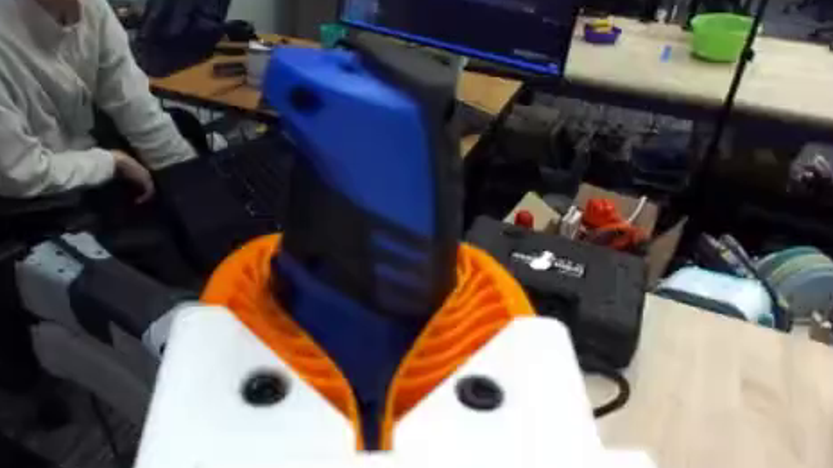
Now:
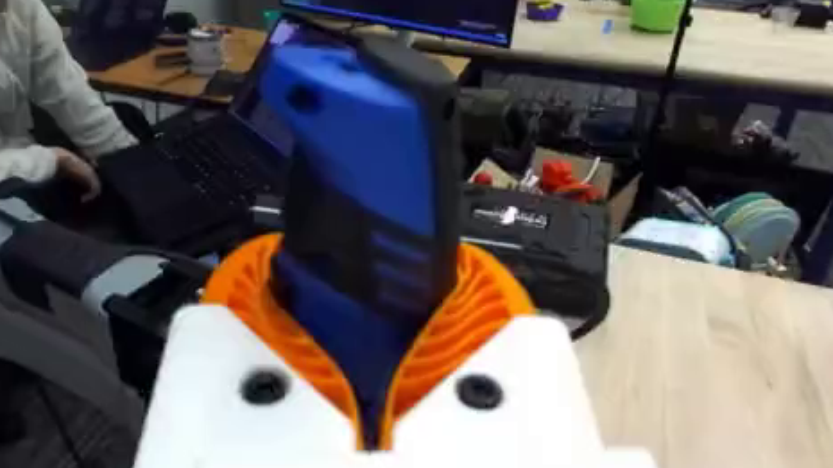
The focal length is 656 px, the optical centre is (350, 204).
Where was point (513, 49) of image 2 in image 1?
[566, 74]
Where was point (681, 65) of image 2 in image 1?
[740, 100]
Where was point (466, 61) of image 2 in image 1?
[519, 84]
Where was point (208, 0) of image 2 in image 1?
[268, 12]
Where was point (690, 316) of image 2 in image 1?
[723, 376]
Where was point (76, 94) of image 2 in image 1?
[138, 100]
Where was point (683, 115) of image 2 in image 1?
[739, 147]
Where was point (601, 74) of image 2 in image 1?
[656, 103]
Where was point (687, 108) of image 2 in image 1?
[744, 141]
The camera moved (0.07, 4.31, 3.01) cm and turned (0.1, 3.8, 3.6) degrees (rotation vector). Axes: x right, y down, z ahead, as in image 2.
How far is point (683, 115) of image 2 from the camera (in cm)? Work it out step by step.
Match in image 1: (739, 147)
Lens distortion: small
Corrected for the turn = (739, 147) rotated by (-0.1, -3.8, -3.6) degrees = (678, 128)
Disparity in y = 128 − 115 = 13 px
Pixels from centre = 128 − 204 = -76 px
Depth = (focal length × move down − pixels from centre × move ahead) / disparity = (656 × 4.31 − (-76) × 3.01) / 13 = (2827.36 − (-228.76)) / 13 = 3056.12 / 13 = 235.1 cm
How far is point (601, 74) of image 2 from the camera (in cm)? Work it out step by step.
Match in image 1: (656, 103)
Lens distortion: small
Corrected for the turn = (656, 103) rotated by (-0.1, -3.8, -3.6) degrees = (598, 90)
Disparity in y = 90 − 74 = 16 px
Pixels from centre = 90 − 204 = -114 px
Depth = (focal length × move down − pixels from centre × move ahead) / disparity = (656 × 4.31 − (-114) × 3.01) / 16 = (2827.36 − (-343.14)) / 16 = 3170.5 / 16 = 198.2 cm
